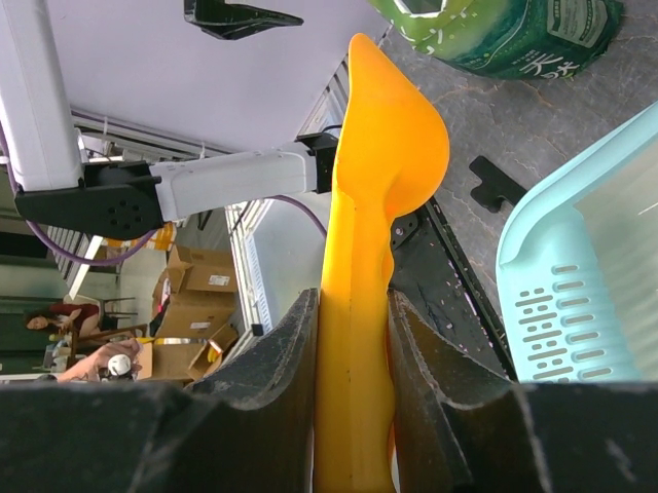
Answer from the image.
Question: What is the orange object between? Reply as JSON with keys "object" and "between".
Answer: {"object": "orange object", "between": "two dark gripper fingers"}

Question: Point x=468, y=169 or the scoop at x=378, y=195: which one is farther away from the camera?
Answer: Point x=468, y=169.

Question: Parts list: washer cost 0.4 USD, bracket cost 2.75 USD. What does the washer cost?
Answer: The washer costs 0.4 USD.

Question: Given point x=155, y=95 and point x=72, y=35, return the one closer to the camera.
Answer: Point x=72, y=35.

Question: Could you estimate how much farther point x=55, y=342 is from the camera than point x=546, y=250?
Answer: 4751 mm.

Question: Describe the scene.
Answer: A gripper holds up an orange tool over a cluttered workspace with a grey stone-patterned surface, a light blue plastic container and a green bag. A white jointed arm with a purple cable reaches across the left side. Cardboard boxes and a person are visible in the background, which appears turned sideways.

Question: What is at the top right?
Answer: It is a green plastic bag with white printing on it.

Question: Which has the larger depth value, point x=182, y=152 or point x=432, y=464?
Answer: Point x=182, y=152.

